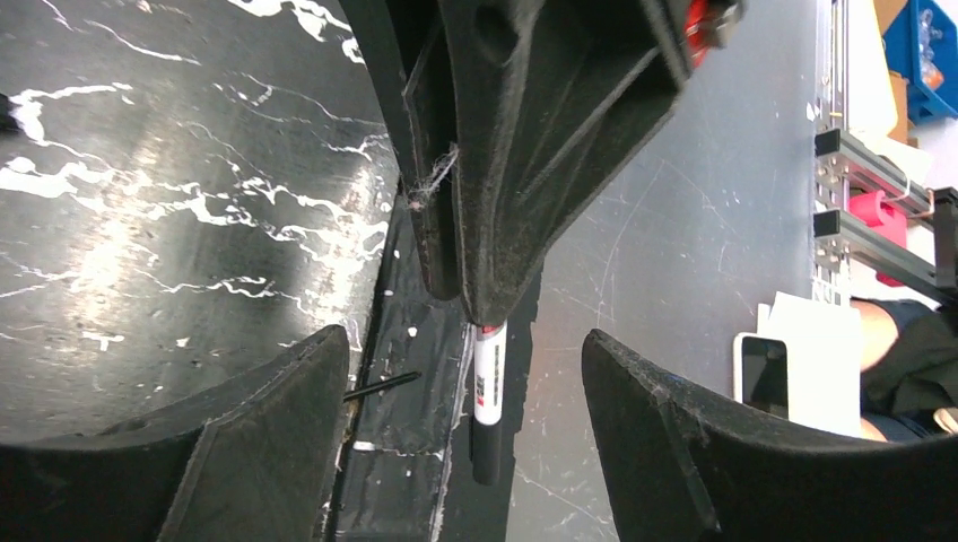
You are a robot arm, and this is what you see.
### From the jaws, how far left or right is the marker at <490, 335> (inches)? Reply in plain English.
To be in line with the marker at <490, 335>, the fingertips should slide 0.3 inches right.

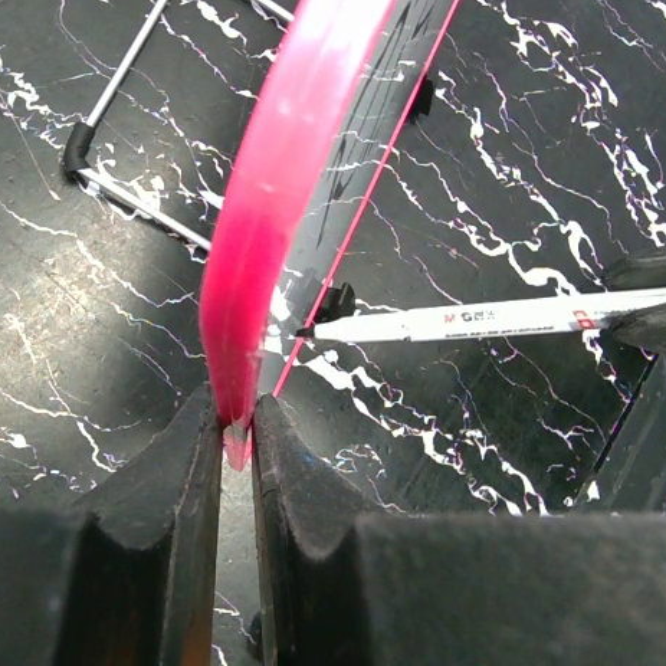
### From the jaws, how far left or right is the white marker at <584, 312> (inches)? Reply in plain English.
To be in line with the white marker at <584, 312>, the fingertips should slide 3.9 inches right.

